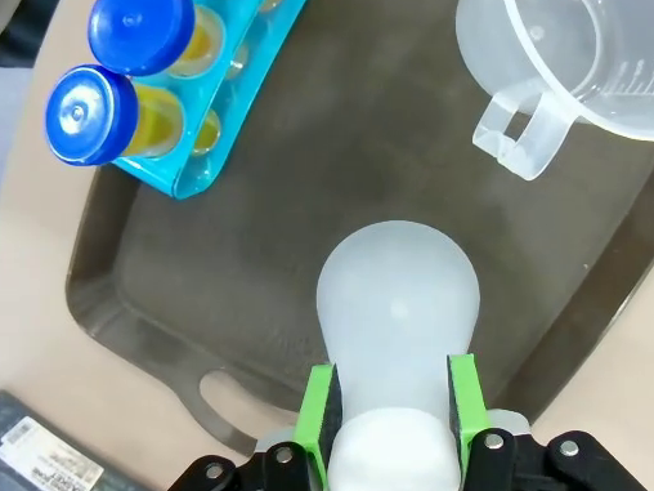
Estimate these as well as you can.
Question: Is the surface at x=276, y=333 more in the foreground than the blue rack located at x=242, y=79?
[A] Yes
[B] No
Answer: [B]

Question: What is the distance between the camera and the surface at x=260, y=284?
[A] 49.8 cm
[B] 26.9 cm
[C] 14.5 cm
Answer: [B]

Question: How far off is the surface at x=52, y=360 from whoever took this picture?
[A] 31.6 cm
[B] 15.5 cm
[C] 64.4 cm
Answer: [A]

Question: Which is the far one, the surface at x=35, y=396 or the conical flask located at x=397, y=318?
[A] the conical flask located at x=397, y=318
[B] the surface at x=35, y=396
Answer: [B]

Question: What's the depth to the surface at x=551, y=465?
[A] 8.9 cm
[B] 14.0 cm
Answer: [A]

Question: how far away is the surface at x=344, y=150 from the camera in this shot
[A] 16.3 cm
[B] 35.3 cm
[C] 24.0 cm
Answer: [C]

